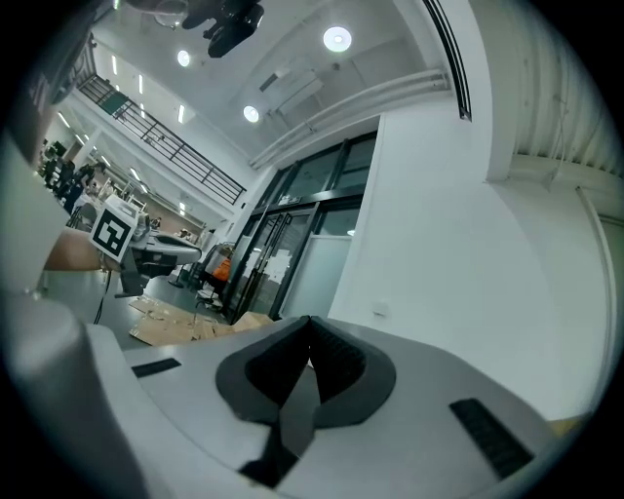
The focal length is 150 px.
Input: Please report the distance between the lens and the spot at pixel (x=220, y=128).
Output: 11.5 ft
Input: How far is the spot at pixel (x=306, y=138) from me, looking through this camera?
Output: 11.0 ft
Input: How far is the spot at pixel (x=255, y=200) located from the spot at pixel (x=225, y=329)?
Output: 11.5 ft
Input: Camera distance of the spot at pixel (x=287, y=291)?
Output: 6.2 ft
